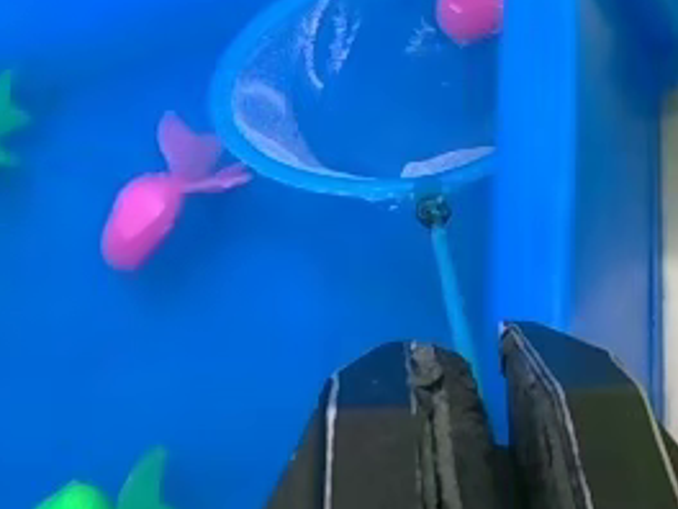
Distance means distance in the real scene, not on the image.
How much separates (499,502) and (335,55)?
160 mm

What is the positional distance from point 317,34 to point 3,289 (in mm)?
109

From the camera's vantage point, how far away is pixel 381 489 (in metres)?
0.065

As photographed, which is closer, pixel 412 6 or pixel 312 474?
pixel 312 474

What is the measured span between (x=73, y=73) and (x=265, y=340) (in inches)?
4.63

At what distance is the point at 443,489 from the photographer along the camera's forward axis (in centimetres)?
6.7

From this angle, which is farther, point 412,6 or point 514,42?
point 412,6

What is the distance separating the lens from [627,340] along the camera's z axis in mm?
159

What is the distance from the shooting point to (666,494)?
64 mm

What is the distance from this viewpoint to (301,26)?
224 mm

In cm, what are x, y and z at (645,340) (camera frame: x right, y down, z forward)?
(5.4, 1.5, 17.3)

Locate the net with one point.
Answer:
(360,88)

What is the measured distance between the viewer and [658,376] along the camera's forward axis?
0.580 ft

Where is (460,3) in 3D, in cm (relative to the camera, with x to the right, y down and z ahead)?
(2.5, -5.1, 20.6)

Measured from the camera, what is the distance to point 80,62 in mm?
284

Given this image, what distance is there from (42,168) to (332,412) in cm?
22.2

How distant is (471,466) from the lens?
0.069 metres
